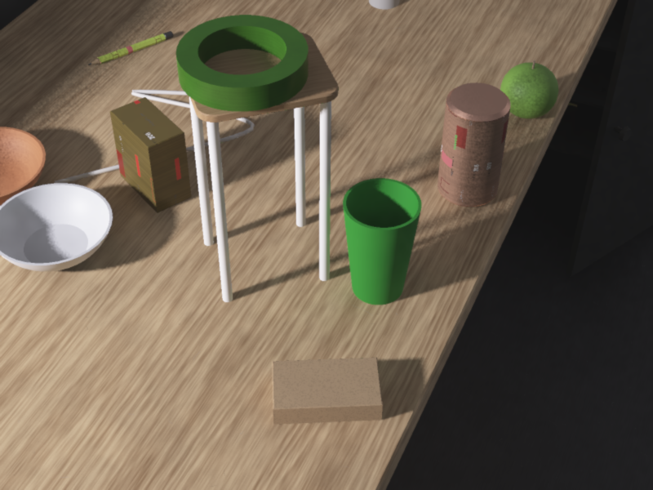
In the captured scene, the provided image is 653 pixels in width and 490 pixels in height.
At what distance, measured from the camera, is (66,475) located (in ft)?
2.908

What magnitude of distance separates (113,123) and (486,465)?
0.997 metres

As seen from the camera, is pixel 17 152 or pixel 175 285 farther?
pixel 17 152

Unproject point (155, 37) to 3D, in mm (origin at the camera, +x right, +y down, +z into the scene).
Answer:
(-222, -269, 1363)

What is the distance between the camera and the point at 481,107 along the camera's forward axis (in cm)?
106.5

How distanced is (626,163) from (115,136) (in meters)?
1.194

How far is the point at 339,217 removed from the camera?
44.28 inches

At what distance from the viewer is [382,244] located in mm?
963

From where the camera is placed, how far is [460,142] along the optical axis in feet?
3.540

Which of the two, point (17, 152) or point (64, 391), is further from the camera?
point (17, 152)

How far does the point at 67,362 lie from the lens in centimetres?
97.7

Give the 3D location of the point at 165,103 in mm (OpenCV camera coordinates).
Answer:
(-196, -172, 1273)

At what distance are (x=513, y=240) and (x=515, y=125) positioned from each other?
39.48 inches

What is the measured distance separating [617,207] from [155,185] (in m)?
1.254

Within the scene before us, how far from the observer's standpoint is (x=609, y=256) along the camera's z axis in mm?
2192

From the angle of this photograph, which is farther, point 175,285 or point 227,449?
point 175,285

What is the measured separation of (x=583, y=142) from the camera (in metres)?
2.459
